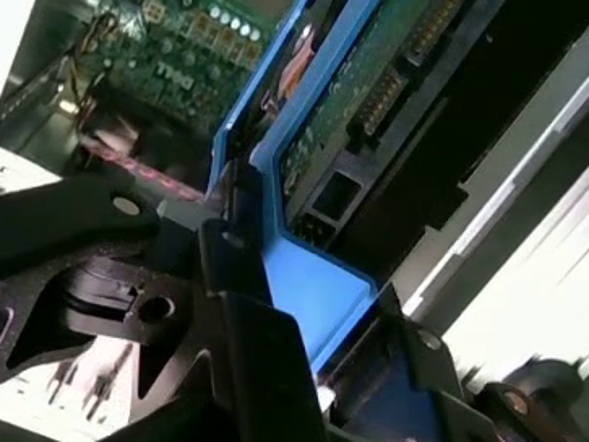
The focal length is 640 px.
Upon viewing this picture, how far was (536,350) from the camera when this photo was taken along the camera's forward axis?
58.8 cm

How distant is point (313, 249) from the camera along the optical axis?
0.133m

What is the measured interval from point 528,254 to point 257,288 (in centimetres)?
48.1

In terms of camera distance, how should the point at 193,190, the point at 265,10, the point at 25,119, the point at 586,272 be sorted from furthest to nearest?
the point at 586,272 → the point at 265,10 → the point at 25,119 → the point at 193,190

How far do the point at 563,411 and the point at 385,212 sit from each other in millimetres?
519

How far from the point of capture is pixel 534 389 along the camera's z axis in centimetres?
59.2

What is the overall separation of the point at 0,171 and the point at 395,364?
0.242 m

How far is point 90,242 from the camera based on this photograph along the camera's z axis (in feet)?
0.315

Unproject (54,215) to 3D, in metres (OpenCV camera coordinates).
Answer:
(-0.037, -0.001, 0.096)

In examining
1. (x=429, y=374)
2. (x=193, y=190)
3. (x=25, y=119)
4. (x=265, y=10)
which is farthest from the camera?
(x=265, y=10)

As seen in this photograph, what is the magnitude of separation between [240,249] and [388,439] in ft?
0.140

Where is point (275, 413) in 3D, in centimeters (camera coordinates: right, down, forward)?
(-0.2, 2.4, 7.9)

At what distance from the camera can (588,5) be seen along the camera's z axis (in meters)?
0.122

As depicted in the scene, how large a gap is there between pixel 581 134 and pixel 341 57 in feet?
0.648

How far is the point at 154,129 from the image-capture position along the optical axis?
373 mm

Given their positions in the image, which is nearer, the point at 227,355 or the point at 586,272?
the point at 227,355

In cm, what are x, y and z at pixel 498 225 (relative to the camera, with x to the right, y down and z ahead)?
(10.2, 0.3, 33.0)

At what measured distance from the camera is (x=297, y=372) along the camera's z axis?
88mm

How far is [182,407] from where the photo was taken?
0.083 metres

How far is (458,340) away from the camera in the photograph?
577 millimetres

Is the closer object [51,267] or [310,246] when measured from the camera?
[51,267]

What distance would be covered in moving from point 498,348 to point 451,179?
0.489 metres
